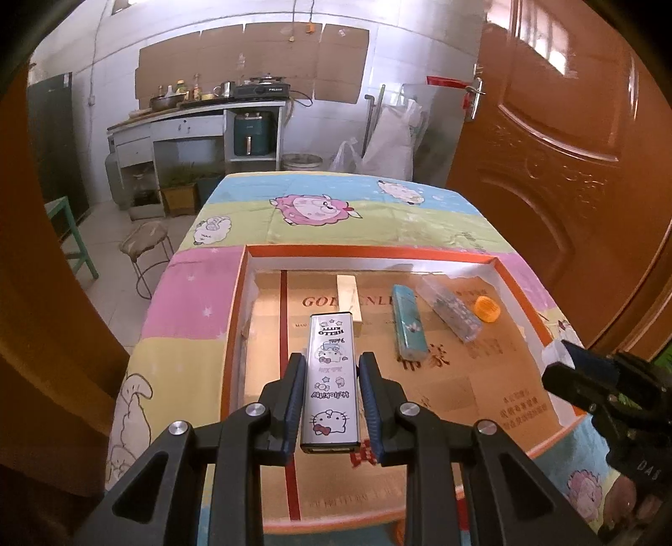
Operator: Find the distance between the spot at pixel 389,503 and the camera.
Robot: Maybe 12.1 cm.
Operator: Given the spot at pixel 487,106 and the spot at pixel 453,179, return the one farther from the camera.
Robot: I think the spot at pixel 453,179.
Operator: What is the depth value of the spot at pixel 179,317?
Robot: 20.1 cm.
Operator: Which sits further from the lens, the spot at pixel 317,107 or the spot at pixel 255,468?
Robot: The spot at pixel 317,107 is further away.
Operator: Report the depth value at the spot at pixel 402,236.
Robot: Depth: 34.2 cm.
